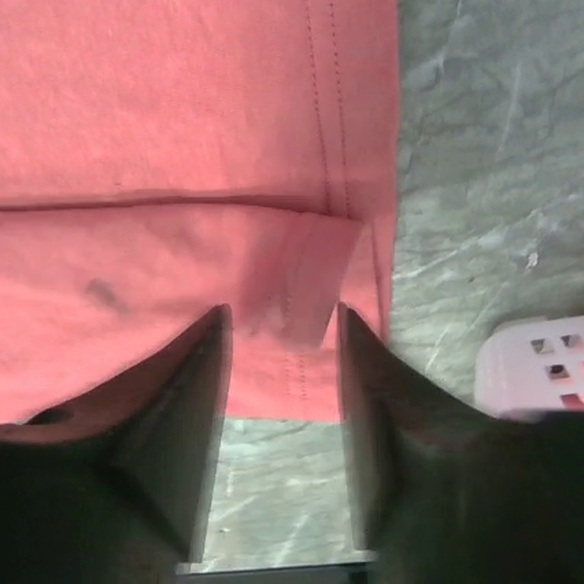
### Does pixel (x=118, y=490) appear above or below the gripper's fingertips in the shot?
below

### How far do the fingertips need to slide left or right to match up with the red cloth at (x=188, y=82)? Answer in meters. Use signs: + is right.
-0.025

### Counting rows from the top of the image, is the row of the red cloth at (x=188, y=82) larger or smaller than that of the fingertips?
smaller

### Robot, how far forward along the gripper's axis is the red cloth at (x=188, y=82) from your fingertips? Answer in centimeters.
4.4

